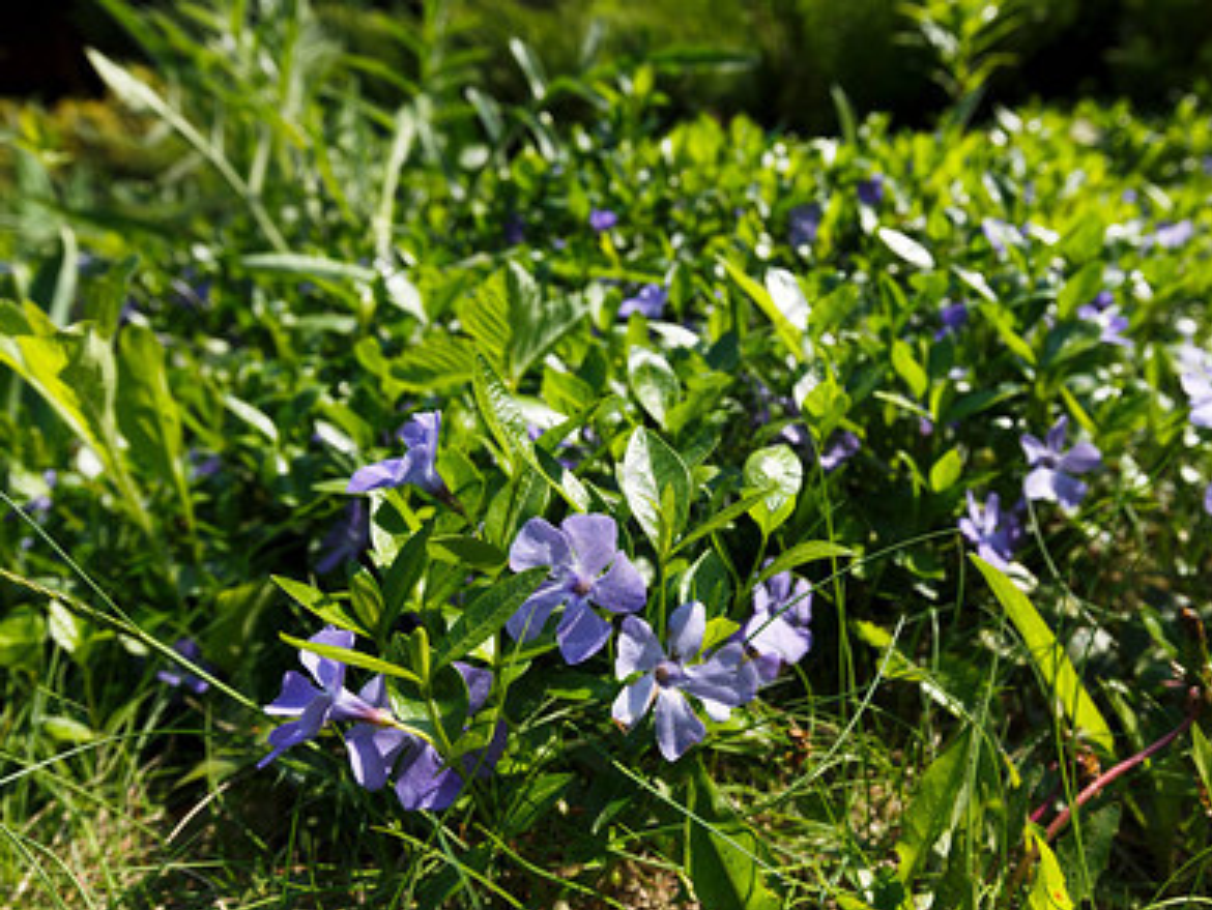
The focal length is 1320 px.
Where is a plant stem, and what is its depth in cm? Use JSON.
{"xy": [1120, 771], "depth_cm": 27.5}
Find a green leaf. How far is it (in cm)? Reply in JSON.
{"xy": [150, 414], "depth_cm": 36.5}
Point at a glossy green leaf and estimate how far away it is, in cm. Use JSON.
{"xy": [1048, 659], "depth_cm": 28.4}
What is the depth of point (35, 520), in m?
0.389
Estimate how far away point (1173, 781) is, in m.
0.292
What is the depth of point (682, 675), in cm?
25.4
